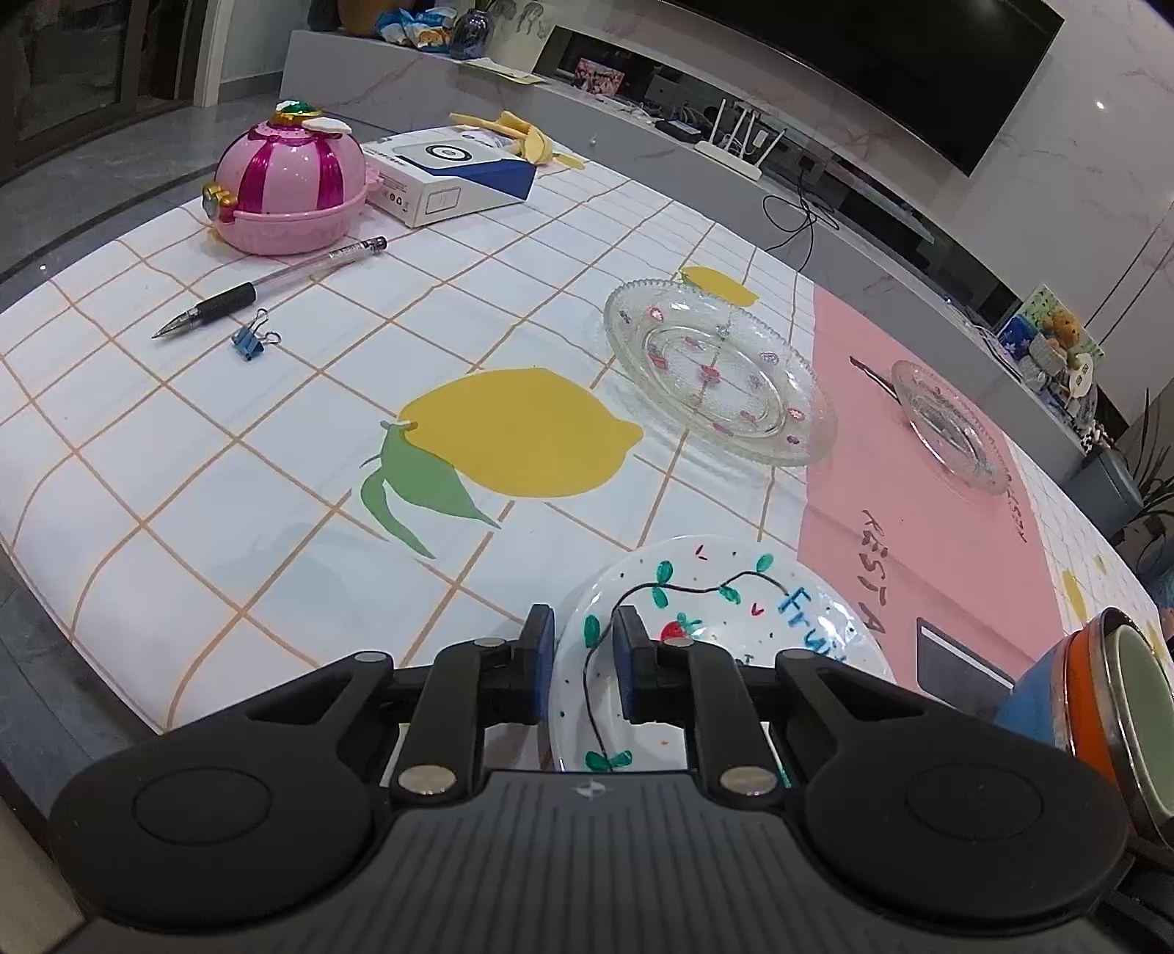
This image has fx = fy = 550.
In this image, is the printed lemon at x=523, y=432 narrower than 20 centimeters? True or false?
true

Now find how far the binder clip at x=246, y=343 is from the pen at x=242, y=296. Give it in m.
Just about 0.034 meters.

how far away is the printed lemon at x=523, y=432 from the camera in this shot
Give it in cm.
Estimated at 21.7 centimeters.

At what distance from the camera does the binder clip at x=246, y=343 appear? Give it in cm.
About 18.5 centimeters.

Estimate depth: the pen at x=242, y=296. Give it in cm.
The depth is 19.8 centimeters.

